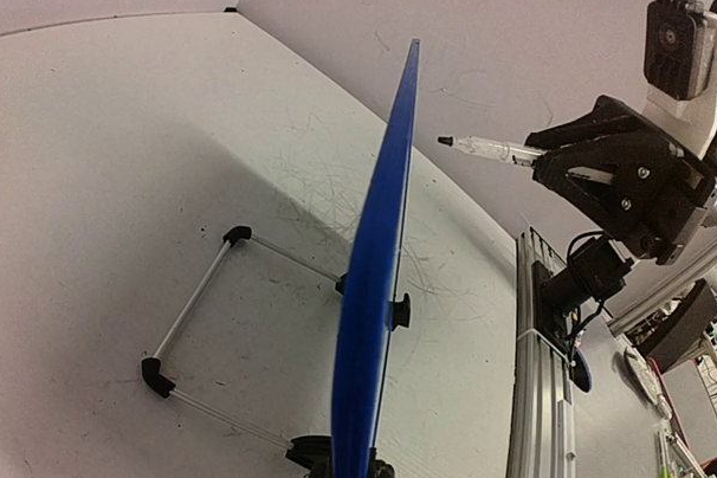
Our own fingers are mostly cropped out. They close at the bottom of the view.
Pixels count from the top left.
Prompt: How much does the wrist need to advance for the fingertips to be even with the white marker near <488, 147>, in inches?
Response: 4.6

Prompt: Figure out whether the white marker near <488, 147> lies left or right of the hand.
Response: right

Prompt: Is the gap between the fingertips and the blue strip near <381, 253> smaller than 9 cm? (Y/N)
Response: Y

